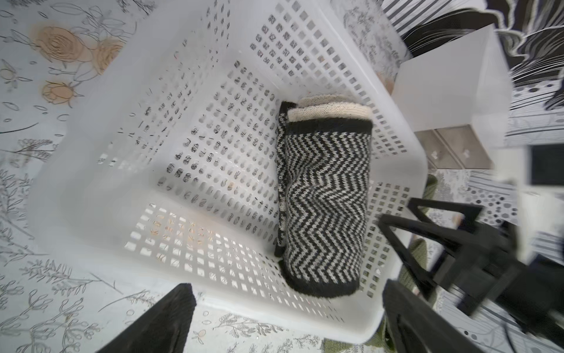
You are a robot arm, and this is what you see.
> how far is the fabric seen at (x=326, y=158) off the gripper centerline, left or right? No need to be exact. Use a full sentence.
The horizontal offset in the image from the tool tip to the fabric seen at (x=326, y=158) is 5 cm to the right.
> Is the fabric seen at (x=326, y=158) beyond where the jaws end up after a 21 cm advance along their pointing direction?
No.
